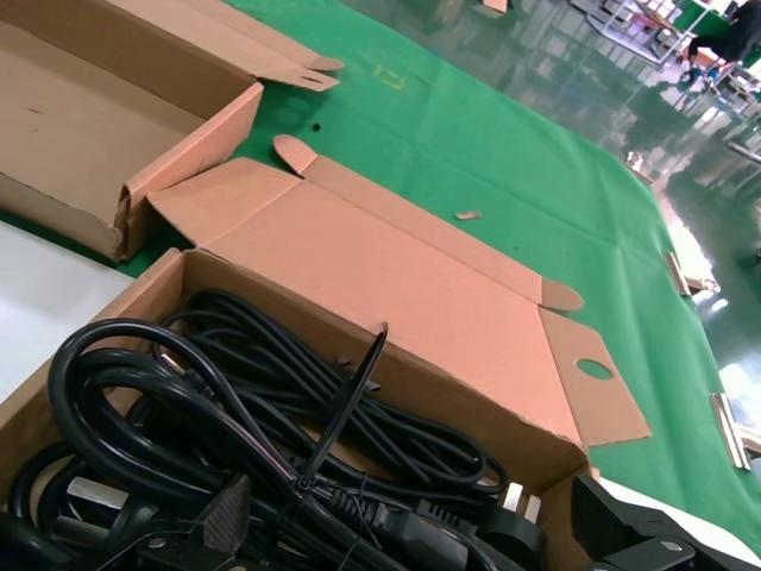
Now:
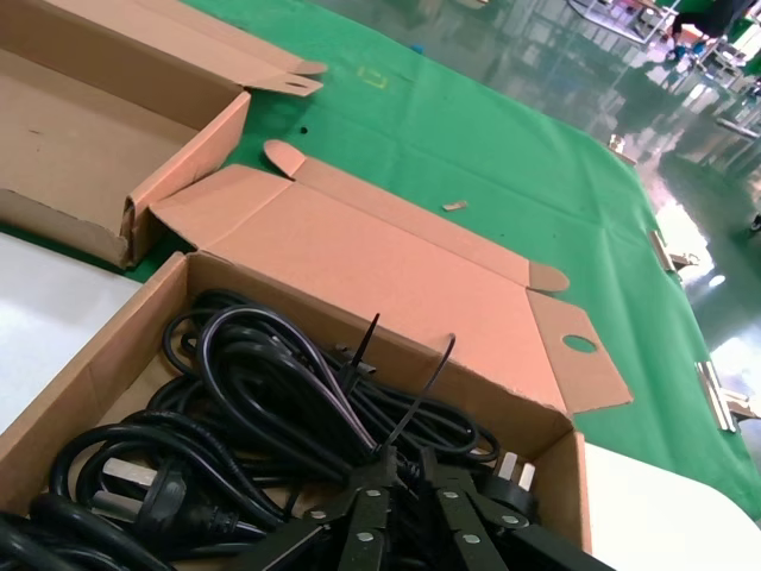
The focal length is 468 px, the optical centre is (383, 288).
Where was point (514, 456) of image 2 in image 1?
[519, 487]
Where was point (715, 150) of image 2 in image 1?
[724, 174]
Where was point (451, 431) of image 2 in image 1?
[457, 458]
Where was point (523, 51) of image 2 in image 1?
[538, 64]
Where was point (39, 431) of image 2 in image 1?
[2, 442]
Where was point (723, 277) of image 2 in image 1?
[726, 302]
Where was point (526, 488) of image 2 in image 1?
[532, 521]
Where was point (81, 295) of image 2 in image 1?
[68, 287]
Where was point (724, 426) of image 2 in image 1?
[739, 463]
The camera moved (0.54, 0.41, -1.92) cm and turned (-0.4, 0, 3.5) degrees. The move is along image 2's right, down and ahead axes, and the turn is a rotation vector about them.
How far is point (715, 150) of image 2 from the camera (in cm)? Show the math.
Same point in image 1: (724, 174)
Lens distortion: small
Corrected for the turn = (724, 174) rotated by (0.4, 0, -3.5) degrees = (717, 150)
Shift in x = 717 - 715 = 2 px, too small to triangulate
Estimated depth ≈ 428.6 cm
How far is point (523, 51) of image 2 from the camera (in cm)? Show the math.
Same point in image 1: (538, 64)
Lens distortion: small
Corrected for the turn = (538, 64) rotated by (0.4, 0, -3.5) degrees = (524, 51)
Shift in x = 524 - 523 = 1 px, too small to triangulate
Estimated depth ≈ 392.2 cm
